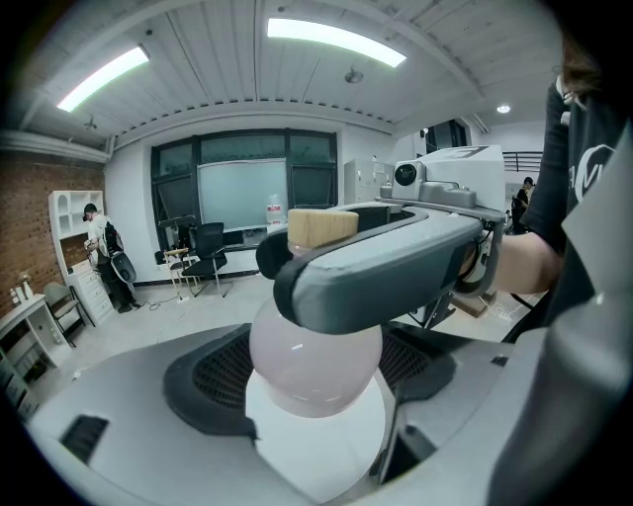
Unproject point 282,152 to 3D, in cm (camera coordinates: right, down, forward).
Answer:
(-60.8, -173.6, 234.0)

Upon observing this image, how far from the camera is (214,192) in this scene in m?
2.188

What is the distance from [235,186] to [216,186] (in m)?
0.356

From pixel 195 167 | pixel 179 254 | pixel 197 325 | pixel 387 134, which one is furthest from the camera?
pixel 387 134

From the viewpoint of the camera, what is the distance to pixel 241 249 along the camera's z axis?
2489 mm

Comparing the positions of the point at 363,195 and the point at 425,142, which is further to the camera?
the point at 425,142

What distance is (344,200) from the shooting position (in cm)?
249.4

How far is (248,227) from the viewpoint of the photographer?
2.490m

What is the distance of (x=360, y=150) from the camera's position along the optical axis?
238.4 cm

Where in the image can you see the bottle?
[315,365]

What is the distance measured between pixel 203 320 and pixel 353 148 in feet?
11.059

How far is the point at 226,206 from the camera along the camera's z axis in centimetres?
230.9

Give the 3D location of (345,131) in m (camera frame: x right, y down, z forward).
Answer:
(0.517, -2.111, 2.222)

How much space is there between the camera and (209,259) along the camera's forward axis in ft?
6.143

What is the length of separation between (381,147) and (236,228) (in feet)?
10.307

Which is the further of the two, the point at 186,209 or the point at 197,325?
the point at 186,209

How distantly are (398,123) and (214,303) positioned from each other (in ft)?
14.283

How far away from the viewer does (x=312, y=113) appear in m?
1.910
